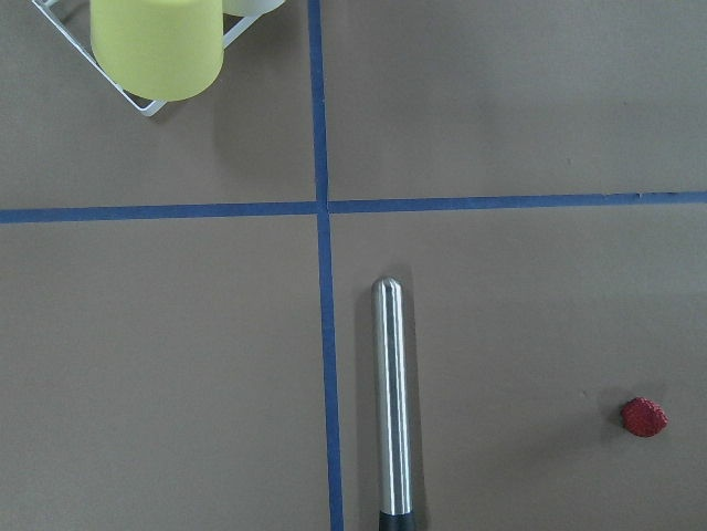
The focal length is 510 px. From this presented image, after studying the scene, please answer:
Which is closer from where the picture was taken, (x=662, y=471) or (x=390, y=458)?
(x=390, y=458)

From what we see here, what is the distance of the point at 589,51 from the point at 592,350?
249mm

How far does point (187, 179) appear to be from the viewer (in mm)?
388

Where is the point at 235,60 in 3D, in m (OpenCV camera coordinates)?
(-0.091, -0.160, 0.396)

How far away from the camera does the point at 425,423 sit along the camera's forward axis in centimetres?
40.2

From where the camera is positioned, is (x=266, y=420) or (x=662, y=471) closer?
(x=266, y=420)

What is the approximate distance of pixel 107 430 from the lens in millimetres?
375

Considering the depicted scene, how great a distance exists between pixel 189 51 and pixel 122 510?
1.048 ft

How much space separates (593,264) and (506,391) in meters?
0.127

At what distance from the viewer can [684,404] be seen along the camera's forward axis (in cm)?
42.7

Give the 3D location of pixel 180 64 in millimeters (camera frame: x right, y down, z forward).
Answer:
(-97, -113, 286)

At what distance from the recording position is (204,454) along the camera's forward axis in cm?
38.2

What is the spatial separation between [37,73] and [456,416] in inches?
16.16

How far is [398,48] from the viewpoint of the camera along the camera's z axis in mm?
411

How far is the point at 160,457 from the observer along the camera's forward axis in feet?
1.241

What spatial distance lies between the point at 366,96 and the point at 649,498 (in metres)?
0.400

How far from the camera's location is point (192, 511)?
0.380 meters

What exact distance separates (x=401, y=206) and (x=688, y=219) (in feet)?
0.814

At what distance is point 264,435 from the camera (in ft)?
1.272

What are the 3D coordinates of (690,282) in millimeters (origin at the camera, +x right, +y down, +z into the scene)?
(284, 12, 432)
